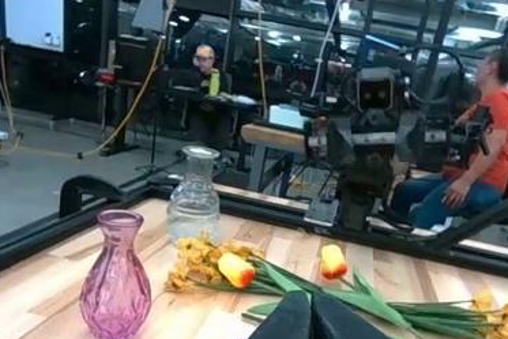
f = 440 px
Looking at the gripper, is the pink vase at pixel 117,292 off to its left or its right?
left

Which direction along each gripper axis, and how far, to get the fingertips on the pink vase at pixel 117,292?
left: 13.7 centimeters, down: 11.3 centimeters, forward: 23.3 centimeters

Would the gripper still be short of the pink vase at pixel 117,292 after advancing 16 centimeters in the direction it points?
yes

